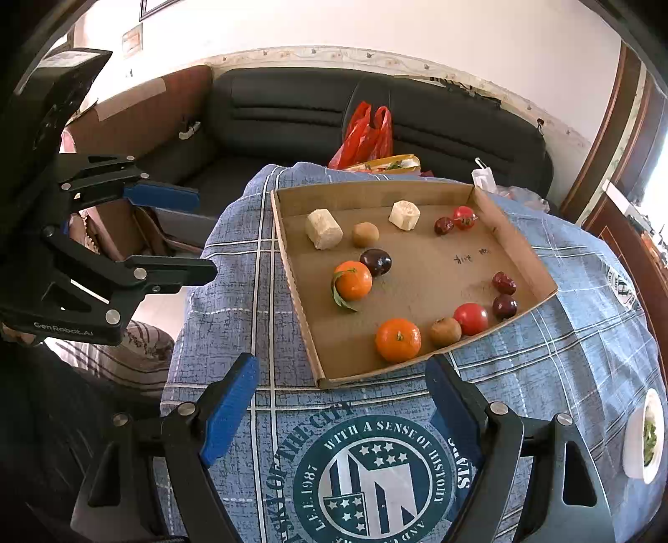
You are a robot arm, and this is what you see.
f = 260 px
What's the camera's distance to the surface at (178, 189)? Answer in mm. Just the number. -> 144
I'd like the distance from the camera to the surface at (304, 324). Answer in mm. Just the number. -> 175
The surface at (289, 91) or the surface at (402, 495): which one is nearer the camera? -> surface at (402, 495)
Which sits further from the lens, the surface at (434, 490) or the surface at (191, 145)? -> surface at (191, 145)
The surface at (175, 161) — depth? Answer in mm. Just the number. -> 962
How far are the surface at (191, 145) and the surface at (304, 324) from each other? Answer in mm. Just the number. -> 1372
